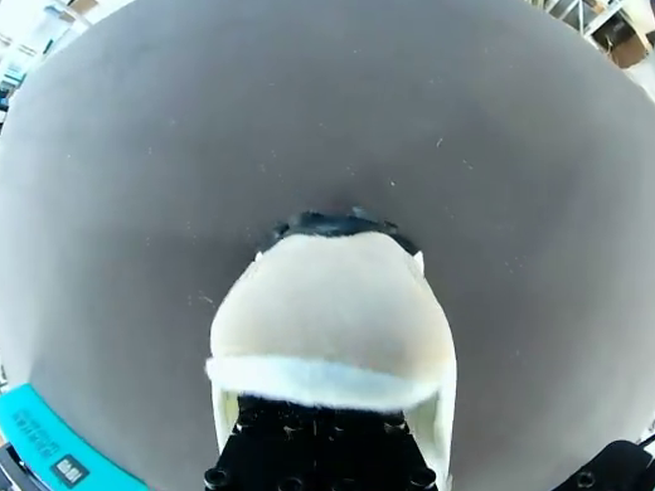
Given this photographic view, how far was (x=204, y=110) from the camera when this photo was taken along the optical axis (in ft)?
0.519

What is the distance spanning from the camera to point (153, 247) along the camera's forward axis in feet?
0.533

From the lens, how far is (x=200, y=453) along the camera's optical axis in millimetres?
165

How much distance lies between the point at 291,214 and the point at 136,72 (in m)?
0.217

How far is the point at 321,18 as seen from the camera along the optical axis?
151 millimetres

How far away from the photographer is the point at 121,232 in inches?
6.50

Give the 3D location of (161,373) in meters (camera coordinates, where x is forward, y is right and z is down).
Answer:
(0.165, -0.132, 0.102)

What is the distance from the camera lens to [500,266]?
14.7 cm

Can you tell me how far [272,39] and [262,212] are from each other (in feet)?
0.446

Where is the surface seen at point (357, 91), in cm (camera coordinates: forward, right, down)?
(15.1, 2.0, -10.0)

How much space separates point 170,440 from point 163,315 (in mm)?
135

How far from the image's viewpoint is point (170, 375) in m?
0.164

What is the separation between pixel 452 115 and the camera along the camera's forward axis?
0.482 feet

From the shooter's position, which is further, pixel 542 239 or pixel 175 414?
pixel 175 414

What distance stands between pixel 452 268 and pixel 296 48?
18.4cm
